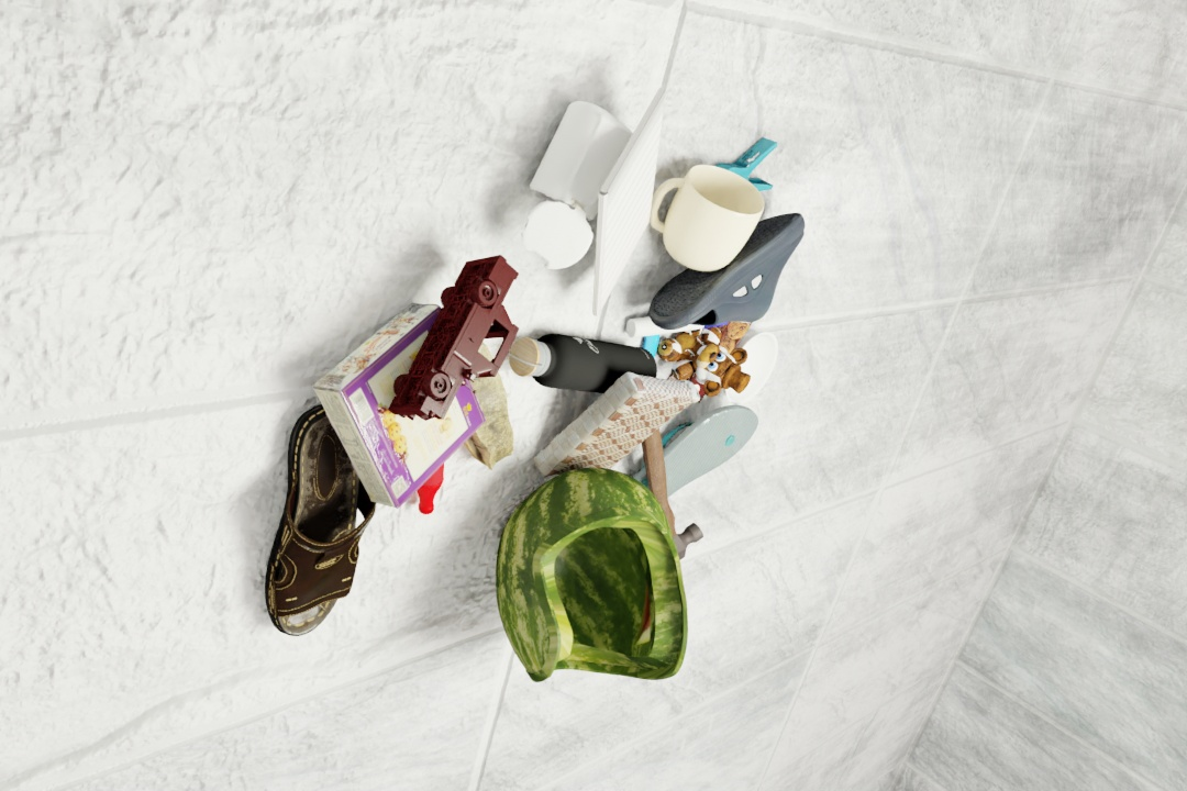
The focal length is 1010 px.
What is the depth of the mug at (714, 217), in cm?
116.1
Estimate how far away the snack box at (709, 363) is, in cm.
135.0
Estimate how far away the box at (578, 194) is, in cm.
100.2
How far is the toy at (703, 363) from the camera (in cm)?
128.8
